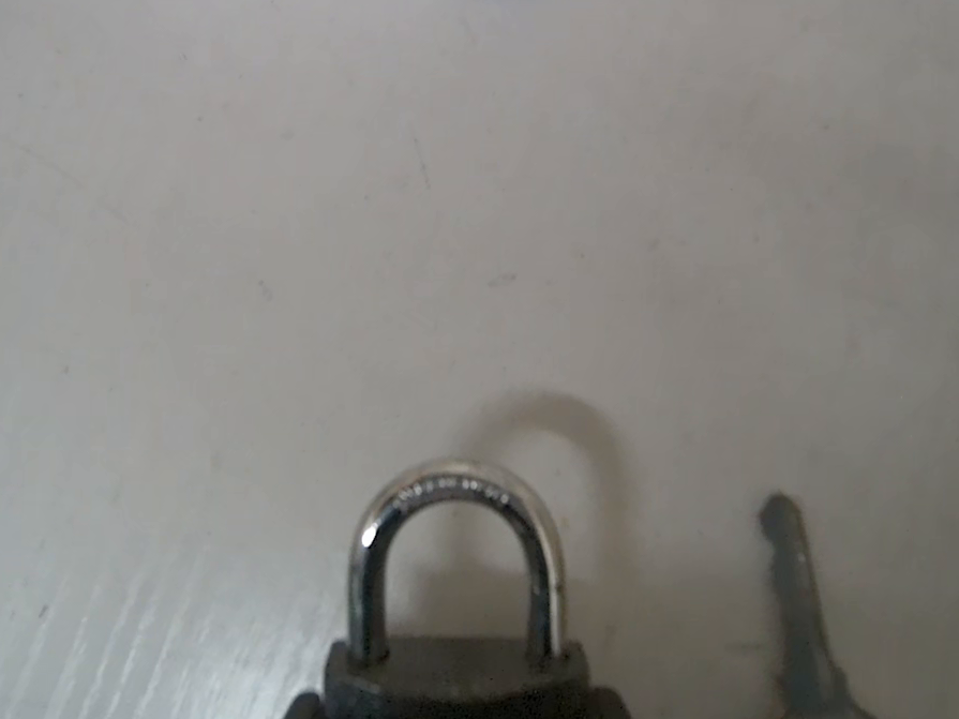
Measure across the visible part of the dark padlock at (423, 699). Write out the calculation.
Physical span ≈ 3.0 cm
Edge pixels: (324, 701), (586, 697)
Span in the image = sqrt((586 - 324)^2 + (701 - 697)^2) = 262 px
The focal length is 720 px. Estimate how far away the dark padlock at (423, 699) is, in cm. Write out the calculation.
Depth = focal length * physical span / span in the image = 720 * 3.0 / 262 = 8.2 cm
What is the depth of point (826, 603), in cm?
9.6
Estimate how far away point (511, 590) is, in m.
0.103
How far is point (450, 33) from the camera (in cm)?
11.8
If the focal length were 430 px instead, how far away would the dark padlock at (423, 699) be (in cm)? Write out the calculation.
Depth = focal length * physical span / span in the image = 430 * 3.0 / 262 = 4.9 cm
